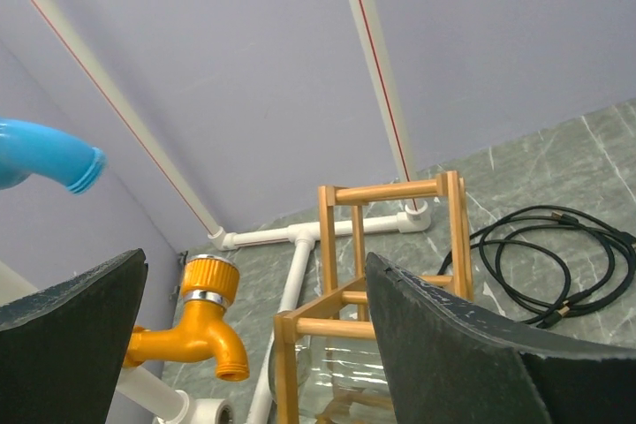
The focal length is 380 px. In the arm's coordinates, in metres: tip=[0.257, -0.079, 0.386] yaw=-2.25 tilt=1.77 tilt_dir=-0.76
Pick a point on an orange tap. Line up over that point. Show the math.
Orange tap: at (201, 321)
Spot straight below the gripper: below the image
Error right in the image ≈ -0.071 m
Error up in the image ≈ 0.040 m
Image right, in the arm's axes = (cos(yaw), sin(yaw)) = (cos(-2.25), sin(-2.25)) = (-0.628, -0.778)
Image up, in the arm's axes = (-sin(yaw), cos(yaw)) = (0.778, -0.628)
Move = error right × image right + error up × image up = -0.071 × (-0.628, -0.778) + 0.040 × (0.778, -0.628) = (0.076, 0.030) m
New position = tip + move = (0.257, -0.079) + (0.076, 0.030) = (0.333, -0.049) m
Length of the move = √(0.076² + 0.030²) = 0.082 m
Lined up before the move (within 0.02 m)? 0.082 ≥ 0.02, so no
